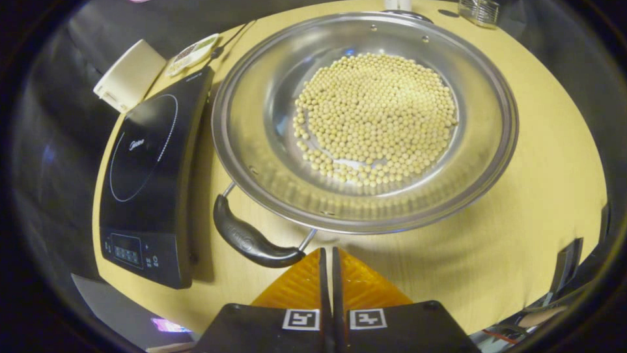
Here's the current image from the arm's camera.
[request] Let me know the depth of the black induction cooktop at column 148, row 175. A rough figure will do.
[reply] Somewhere near 21 cm.
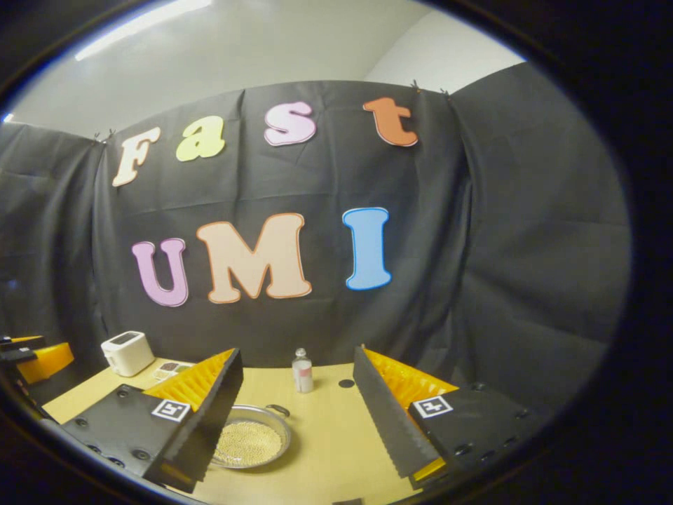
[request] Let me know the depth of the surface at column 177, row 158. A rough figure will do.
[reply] Somewhere near 62 cm.
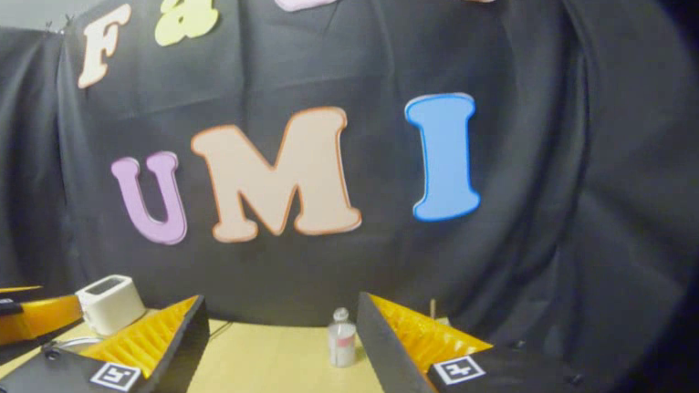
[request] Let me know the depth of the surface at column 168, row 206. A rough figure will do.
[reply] Somewhere near 66 cm.
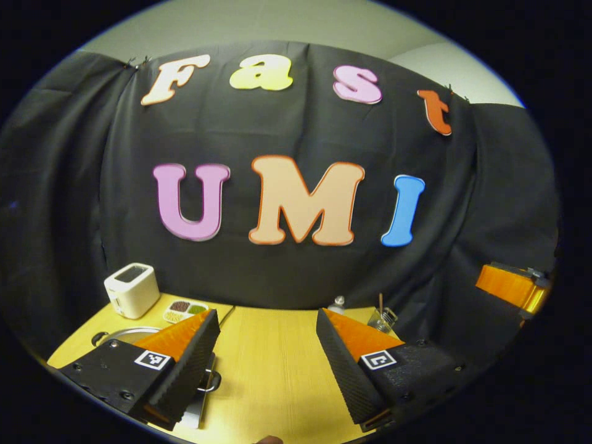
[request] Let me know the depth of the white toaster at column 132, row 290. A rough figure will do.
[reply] Somewhere near 44 cm.
